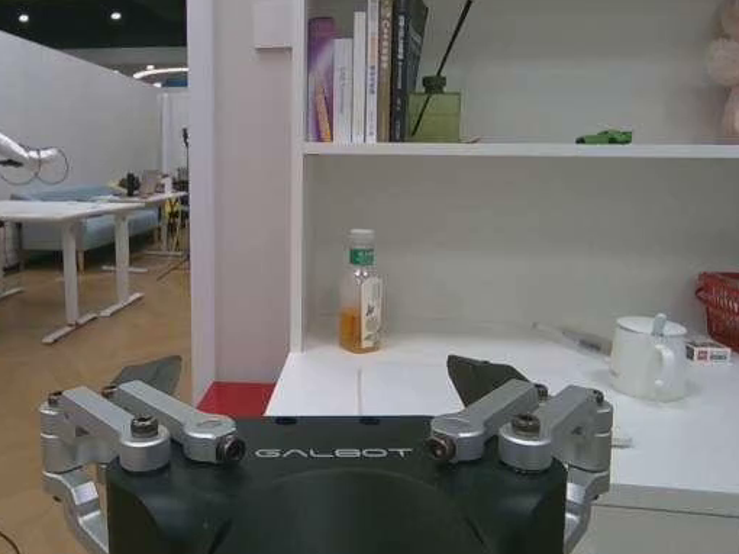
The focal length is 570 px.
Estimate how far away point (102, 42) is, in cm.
618.3
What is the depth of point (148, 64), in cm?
610.5
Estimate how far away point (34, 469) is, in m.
1.935
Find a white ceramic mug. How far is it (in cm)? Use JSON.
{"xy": [649, 350], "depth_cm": 76.0}
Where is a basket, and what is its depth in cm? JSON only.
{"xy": [720, 292], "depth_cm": 97.6}
